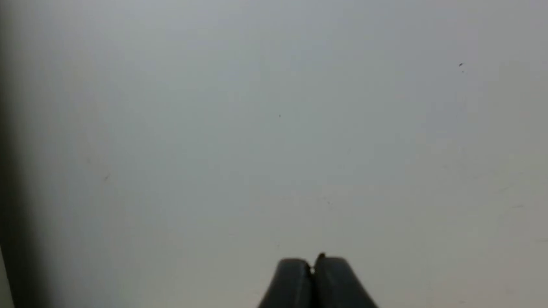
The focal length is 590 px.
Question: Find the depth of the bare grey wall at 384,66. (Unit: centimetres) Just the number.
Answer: 70

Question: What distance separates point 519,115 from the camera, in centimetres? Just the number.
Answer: 62

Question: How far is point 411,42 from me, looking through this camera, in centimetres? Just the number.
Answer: 68

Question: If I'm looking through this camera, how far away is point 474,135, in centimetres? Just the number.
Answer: 65

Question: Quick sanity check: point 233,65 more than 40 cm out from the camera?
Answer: yes

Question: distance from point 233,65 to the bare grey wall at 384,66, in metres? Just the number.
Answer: 0.24

